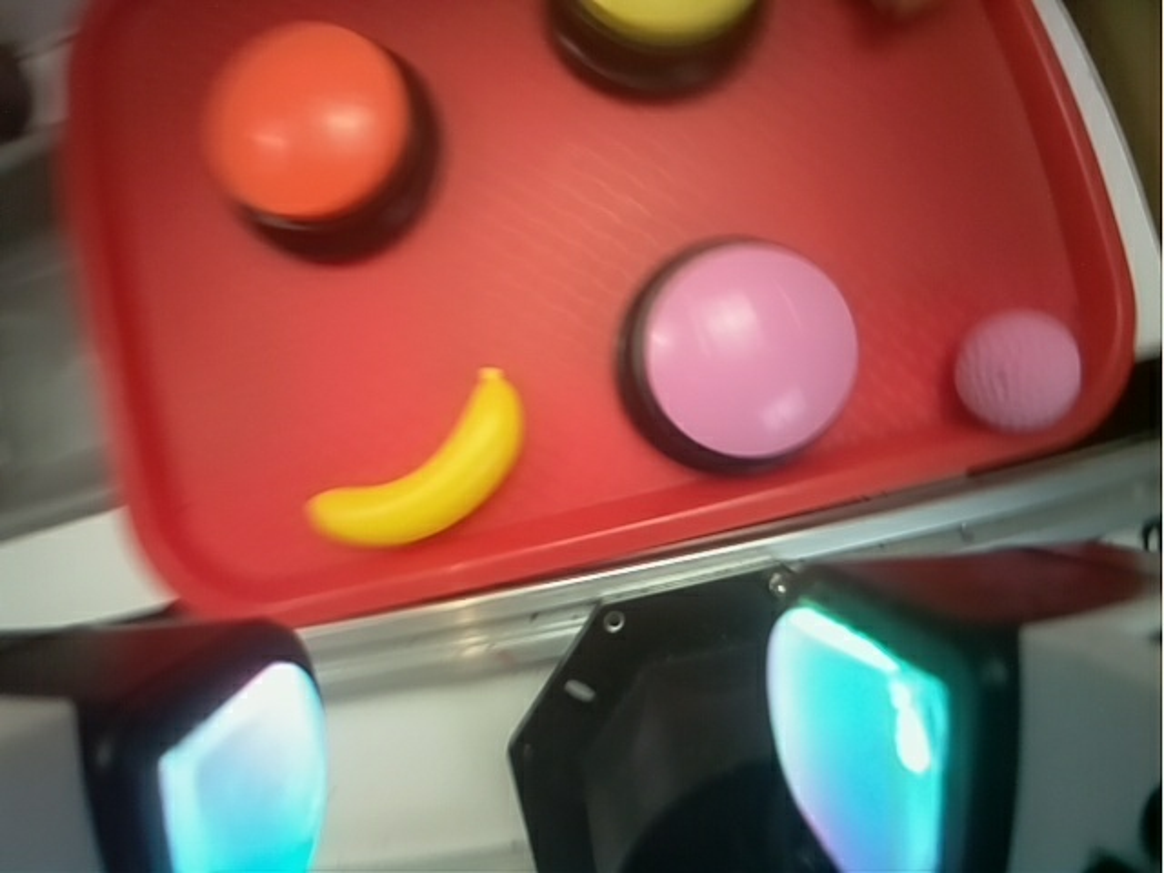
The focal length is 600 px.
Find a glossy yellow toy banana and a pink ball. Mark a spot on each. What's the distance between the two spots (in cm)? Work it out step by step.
Glossy yellow toy banana: pixel (424, 475), depth ≈ 21.6 cm
Pink ball: pixel (1019, 366), depth ≈ 20.1 cm
Difference across the image ≈ 21.4 cm
Depth difference = 21.6 − 20.1 = 1.5 cm
Straight-line distance = √(difference across the image² + depth difference²) = √(21.4² + 1.5²) = 21.5 cm
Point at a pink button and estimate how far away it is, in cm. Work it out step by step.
Position in the image: (746, 351)
Edges: (672, 272), (827, 427)
Apparent span = √((827 − 672)² + (427 − 272)²) = 219 px
Real span ≈ 7.4 cm
Distance = focal length × real span / apparent span = 600 × 7.4 / 219 = 20.3 cm
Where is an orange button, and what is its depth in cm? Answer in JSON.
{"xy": [308, 126], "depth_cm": 19.9}
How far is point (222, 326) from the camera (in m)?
0.237
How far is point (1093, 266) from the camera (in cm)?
22.3
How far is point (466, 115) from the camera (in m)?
0.233
